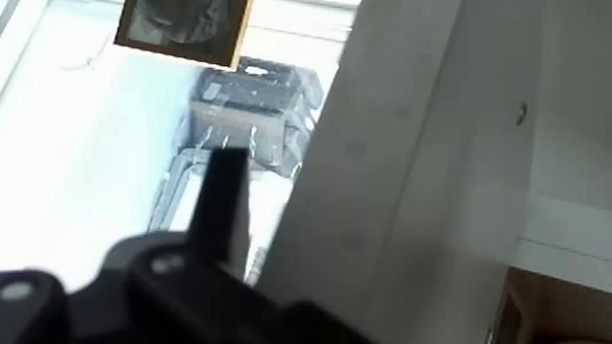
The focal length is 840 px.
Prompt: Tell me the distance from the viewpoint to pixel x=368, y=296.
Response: Roughly 15.0 cm.

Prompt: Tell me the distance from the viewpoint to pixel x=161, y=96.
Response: Roughly 129.7 cm.

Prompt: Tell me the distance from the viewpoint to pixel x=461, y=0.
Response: Roughly 16.8 cm.

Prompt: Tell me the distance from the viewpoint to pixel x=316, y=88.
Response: Roughly 123.2 cm.

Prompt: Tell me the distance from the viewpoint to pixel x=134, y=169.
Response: Roughly 127.1 cm.

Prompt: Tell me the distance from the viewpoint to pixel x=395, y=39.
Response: Roughly 16.7 cm.

